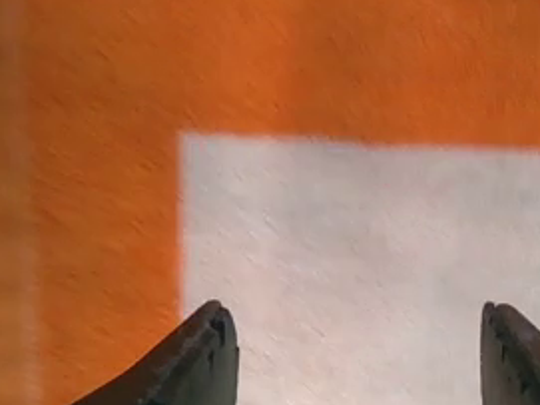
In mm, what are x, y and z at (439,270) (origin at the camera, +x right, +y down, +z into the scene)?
(50, 20, 251)

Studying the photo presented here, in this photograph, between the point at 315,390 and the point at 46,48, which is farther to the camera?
the point at 315,390

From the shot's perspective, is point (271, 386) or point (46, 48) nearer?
point (46, 48)

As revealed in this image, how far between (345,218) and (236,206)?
0.031 m

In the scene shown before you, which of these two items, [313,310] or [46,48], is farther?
[313,310]

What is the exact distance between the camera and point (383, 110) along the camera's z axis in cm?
24.1

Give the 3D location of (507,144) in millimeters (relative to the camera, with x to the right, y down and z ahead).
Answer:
(70, -17, 247)

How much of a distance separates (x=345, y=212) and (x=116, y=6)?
0.271 feet

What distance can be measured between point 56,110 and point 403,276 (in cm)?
10.6

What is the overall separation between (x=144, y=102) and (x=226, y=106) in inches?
0.84

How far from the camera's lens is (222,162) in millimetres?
237

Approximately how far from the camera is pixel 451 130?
244mm

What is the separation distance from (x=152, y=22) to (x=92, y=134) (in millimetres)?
33

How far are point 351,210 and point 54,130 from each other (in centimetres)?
8.3

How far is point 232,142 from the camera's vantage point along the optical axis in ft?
0.777

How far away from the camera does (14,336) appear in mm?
239

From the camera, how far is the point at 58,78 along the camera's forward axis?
0.229m

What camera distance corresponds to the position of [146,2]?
0.228 meters

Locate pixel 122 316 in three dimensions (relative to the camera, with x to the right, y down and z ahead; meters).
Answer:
(-0.040, 0.031, 0.241)

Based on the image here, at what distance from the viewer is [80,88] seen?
0.755 feet

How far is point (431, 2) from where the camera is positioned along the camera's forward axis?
0.237 meters
